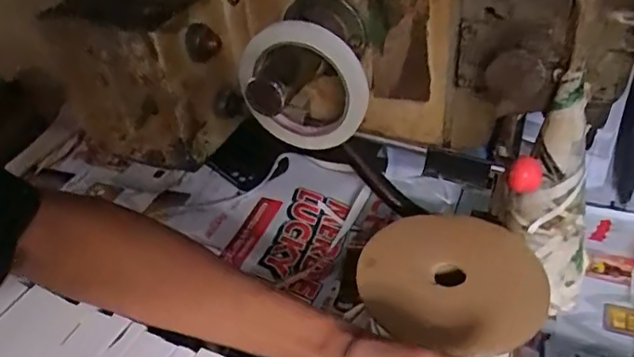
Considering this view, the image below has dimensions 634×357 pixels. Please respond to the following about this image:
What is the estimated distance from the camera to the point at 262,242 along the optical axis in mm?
657

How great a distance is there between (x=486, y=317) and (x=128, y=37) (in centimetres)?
33.5

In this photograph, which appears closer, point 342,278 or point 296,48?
point 296,48

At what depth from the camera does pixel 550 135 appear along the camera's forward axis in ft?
1.359

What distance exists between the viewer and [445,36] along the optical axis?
16.16 inches

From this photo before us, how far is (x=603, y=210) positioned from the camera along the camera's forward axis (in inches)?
24.76

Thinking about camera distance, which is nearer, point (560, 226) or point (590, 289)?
point (560, 226)

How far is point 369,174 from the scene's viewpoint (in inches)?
23.06

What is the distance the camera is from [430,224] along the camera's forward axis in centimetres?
47.4

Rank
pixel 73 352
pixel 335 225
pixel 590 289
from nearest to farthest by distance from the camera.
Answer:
pixel 73 352 → pixel 590 289 → pixel 335 225

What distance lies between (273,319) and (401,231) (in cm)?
15.5

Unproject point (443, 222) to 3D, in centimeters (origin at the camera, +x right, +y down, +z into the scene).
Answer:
(11.0, 3.8, 47.7)

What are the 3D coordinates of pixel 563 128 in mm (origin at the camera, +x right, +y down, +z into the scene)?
(182, -37, 408)

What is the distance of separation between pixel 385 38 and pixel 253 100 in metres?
0.116

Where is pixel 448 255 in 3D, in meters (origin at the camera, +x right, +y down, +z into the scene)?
(0.105, 0.061, 0.442)

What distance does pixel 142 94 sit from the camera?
43.8 centimetres

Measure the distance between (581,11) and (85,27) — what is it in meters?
0.366

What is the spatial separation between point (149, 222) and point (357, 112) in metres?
0.168

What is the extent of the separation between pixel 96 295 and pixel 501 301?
0.289 meters

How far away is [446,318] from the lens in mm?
418

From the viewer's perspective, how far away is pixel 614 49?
0.394 m

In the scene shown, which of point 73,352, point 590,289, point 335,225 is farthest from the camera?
point 335,225

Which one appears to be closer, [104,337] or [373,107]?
[104,337]
